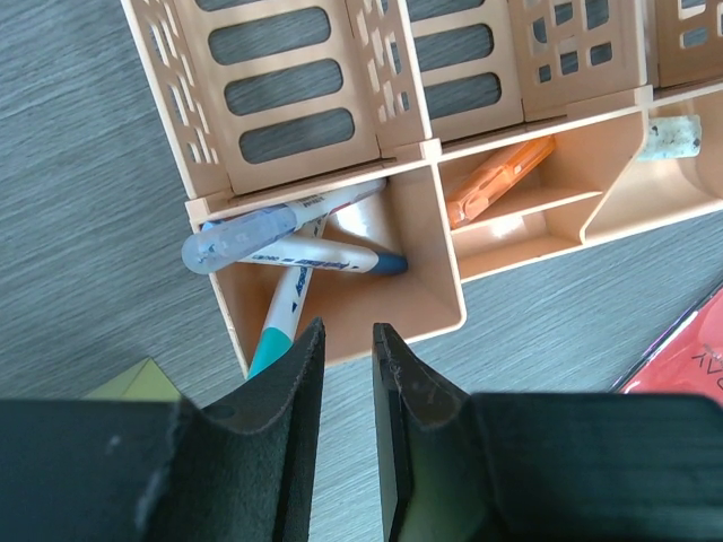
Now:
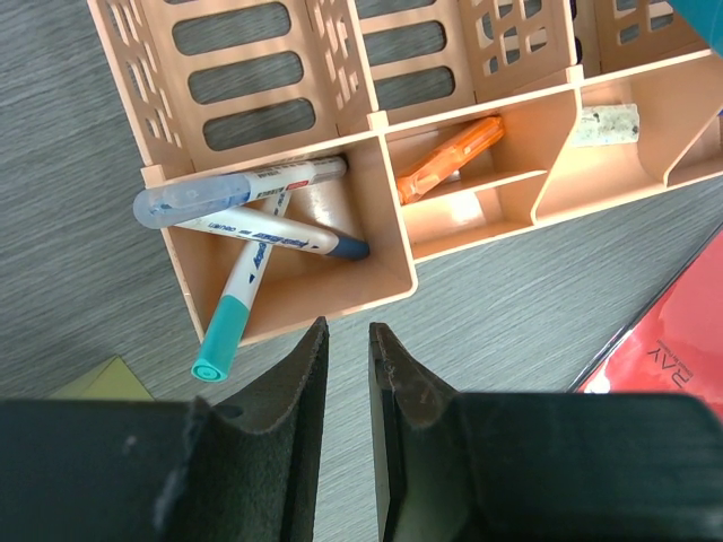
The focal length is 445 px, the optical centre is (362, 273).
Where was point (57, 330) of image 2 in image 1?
[90, 332]
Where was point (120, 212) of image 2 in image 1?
[150, 214]
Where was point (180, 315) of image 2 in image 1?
[211, 318]
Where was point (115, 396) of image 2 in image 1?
[150, 401]
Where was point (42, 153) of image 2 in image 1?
[72, 153]
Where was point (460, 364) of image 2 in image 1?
[495, 367]
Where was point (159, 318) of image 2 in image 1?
[191, 321]
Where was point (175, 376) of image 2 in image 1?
[207, 378]
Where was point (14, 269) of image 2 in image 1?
[47, 271]
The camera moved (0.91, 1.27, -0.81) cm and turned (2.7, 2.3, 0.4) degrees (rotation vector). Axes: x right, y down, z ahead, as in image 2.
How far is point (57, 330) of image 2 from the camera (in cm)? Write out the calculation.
Match in image 1: (90, 332)
Lens distortion: small
With the camera's turn undone = (90, 332) rotated by (-2.7, -2.3, -0.4) degrees = (63, 357)
Parallax in y = 357 − 330 = 27 px
Pixels from centre = 357 − 273 = 84 px
Depth = (focal length × move down − pixels from centre × move ahead) / parallax = (445 × 1.27 − 84 × (-0.81)) / 27 = (565.15 − (-68.04)) / 27 = 633.19 / 27 = 23.5 cm
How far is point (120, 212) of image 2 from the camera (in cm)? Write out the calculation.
Match in image 1: (150, 214)
Lens distortion: small
With the camera's turn undone = (150, 214) rotated by (-2.7, -2.3, -0.4) degrees = (128, 236)
Parallax in y = 236 − 212 = 24 px
Pixels from centre = 236 − 273 = -37 px
Depth = (focal length × move down − pixels from centre × move ahead) / parallax = (445 × 1.27 − (-37) × (-0.81)) / 24 = (565.15 − 29.97) / 24 = 535.18 / 24 = 22.3 cm
